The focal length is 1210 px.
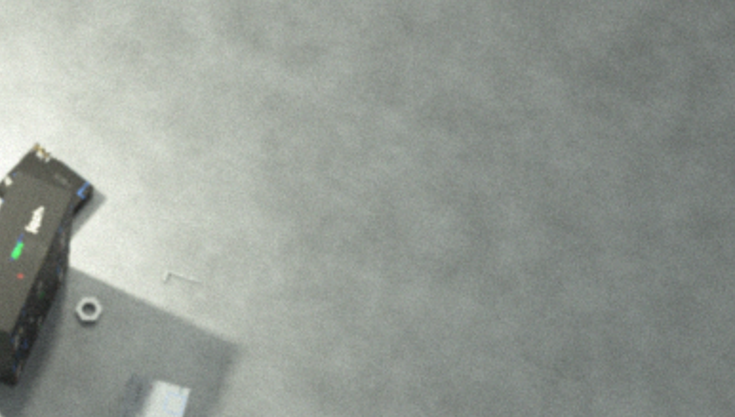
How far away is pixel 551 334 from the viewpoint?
148.9cm

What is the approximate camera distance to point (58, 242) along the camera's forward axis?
1191 millimetres

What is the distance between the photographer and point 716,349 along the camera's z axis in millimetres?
1538

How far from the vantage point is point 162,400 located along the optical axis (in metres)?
1.259

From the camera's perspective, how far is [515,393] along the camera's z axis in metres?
1.448

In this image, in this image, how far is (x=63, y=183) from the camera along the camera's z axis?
4.498 ft
